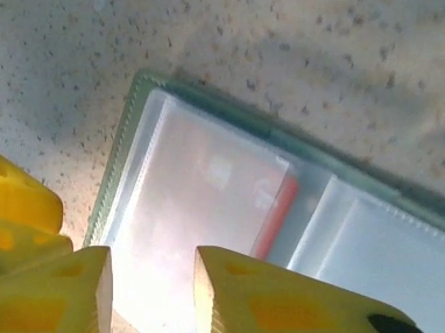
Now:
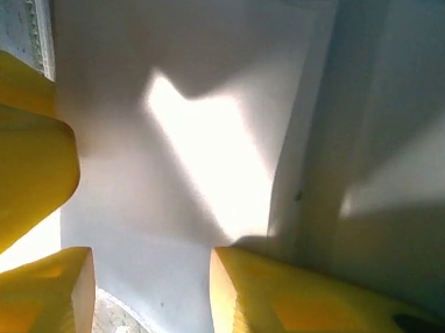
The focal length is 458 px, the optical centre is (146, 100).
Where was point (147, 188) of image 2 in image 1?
[185, 260]
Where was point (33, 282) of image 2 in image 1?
on the gripper
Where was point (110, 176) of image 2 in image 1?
[154, 252]
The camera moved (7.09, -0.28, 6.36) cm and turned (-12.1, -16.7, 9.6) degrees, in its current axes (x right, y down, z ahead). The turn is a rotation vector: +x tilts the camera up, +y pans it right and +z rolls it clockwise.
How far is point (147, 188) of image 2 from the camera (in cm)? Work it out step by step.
Match in image 1: (185, 260)
Lens distortion: small
Without the rotation = (185, 260) rotated by (12.1, 16.7, -9.6) degrees = (341, 145)
Shift in x = 341 - 147 = 194 px
Pixels from centre = 341 - 146 = 195 px
Depth = (focal length * move right - pixels from centre * move ahead) / shift = (458 * 7.09 - 195 * 6.36) / 194 = (3247.22 - 1240.2) / 194 = 2007.02 / 194 = 10.3 cm
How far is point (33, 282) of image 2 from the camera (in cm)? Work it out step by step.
Match in image 1: it moves with the camera, so can't triangulate
Depth ~ 7.4 cm
